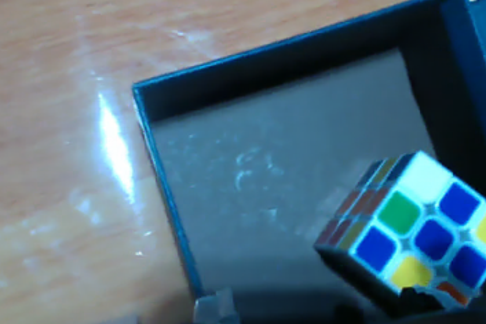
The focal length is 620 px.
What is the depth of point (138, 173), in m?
0.32
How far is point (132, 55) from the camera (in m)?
0.32
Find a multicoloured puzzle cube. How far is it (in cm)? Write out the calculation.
Pixel: (415, 230)
Edge pixels: (385, 286), (454, 176)
Size in pixels = √((454 - 385)² + (286 - 176)²) = 130 px
Physical size ≈ 5.6 cm
Distance from the camera = focal length · physical size / size in pixels = 620 · 5.6 / 130 = 26.7 cm
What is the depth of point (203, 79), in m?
0.27
